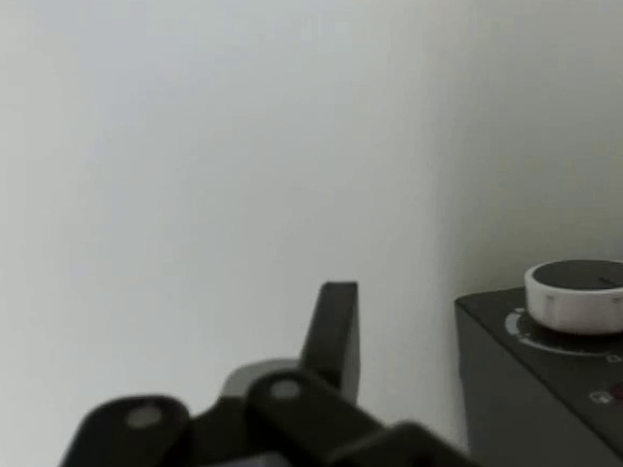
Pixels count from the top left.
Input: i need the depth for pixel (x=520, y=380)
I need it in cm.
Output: approx. 23.7cm
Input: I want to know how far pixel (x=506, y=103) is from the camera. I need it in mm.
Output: approx. 316mm
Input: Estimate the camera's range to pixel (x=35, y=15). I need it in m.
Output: approx. 0.291m
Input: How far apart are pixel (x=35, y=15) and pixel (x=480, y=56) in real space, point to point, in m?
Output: approx. 0.165m
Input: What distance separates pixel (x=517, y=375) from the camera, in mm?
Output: approx. 238mm
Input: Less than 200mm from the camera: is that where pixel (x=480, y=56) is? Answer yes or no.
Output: no
